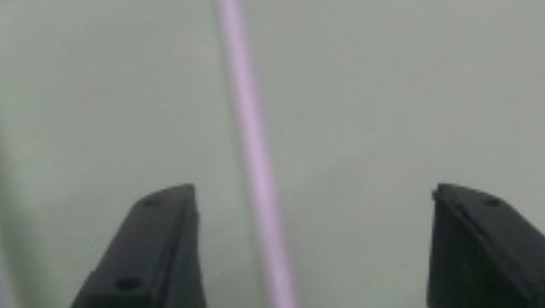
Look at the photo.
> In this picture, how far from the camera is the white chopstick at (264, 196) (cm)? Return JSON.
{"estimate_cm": 14.3}
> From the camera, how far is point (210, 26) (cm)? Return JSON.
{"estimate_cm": 16.5}
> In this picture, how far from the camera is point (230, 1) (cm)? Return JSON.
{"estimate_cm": 17.1}
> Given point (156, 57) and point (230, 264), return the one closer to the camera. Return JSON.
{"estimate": "point (230, 264)"}
